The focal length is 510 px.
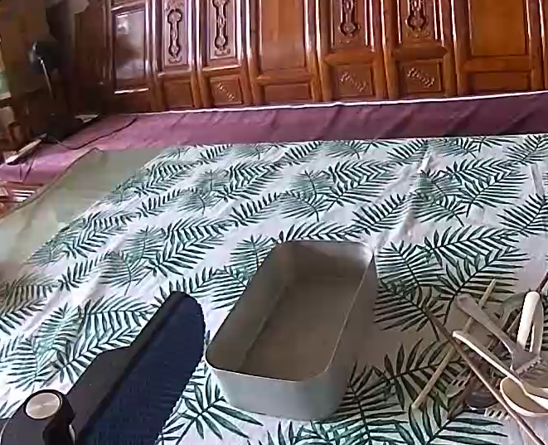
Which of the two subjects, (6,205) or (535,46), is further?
(6,205)

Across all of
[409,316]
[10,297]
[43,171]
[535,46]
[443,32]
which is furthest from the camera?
[43,171]

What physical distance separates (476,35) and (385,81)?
318 millimetres

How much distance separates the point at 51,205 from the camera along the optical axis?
3.321 ft

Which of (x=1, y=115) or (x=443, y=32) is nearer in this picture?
(x=443, y=32)

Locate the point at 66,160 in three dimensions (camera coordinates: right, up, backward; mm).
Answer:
(-706, 181, -1611)

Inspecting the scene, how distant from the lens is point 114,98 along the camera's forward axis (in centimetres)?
206.0

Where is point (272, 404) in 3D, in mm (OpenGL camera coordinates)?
(-8, -159, -431)

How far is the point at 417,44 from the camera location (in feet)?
4.700

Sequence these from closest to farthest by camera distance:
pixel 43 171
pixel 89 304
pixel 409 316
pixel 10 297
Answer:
pixel 409 316
pixel 89 304
pixel 10 297
pixel 43 171

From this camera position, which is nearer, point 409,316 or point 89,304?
point 409,316

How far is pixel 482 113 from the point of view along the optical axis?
122.4cm

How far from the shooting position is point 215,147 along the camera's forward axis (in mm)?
1077

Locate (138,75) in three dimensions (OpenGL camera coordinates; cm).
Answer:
(-57.0, 56.5, -197.1)

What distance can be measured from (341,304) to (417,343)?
10.5 centimetres

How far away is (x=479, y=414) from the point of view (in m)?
0.381

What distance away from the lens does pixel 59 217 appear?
0.945 meters

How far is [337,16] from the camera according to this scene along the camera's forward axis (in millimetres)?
1526

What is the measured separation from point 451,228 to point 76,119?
70.84 inches

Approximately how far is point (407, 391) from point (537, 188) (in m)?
0.397

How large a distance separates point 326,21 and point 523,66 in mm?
643

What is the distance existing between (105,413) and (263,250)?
606 millimetres

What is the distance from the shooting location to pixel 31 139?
74.61 inches
